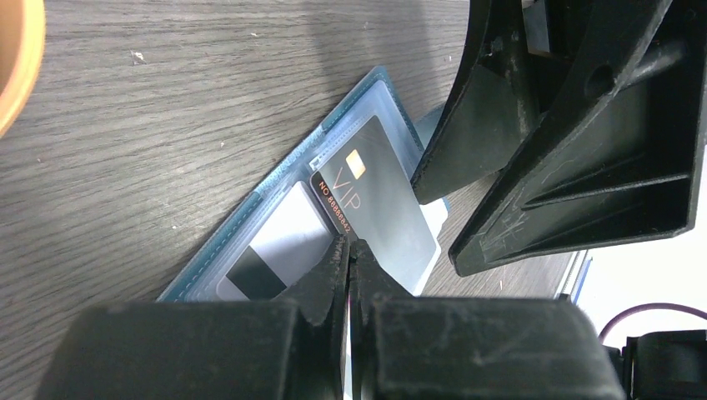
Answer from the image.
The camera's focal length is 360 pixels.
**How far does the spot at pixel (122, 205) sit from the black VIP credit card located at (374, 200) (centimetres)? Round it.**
10

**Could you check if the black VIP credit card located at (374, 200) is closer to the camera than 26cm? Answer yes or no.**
yes

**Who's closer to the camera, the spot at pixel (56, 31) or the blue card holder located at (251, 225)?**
spot at pixel (56, 31)

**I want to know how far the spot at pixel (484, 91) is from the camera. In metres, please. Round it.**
0.17

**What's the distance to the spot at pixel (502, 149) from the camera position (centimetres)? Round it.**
19

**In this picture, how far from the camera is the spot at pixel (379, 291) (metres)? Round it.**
0.09

